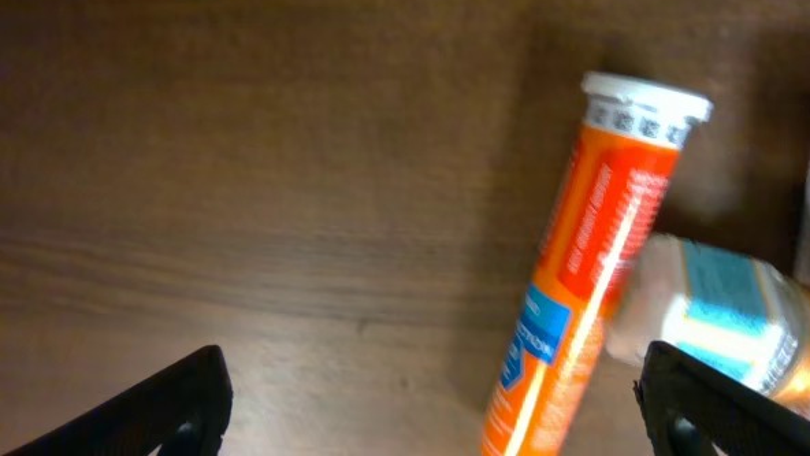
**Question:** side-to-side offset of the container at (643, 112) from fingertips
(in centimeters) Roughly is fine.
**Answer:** Should be 5 cm to the right.

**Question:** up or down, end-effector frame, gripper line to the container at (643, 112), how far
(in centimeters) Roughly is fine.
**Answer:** Roughly 4 cm up.

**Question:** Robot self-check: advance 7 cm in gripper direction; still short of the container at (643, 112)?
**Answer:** No.

